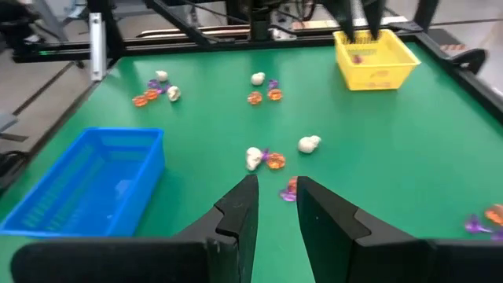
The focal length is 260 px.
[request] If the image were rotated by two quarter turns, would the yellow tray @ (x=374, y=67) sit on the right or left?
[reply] Left.
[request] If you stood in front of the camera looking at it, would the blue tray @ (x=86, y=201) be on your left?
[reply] No.
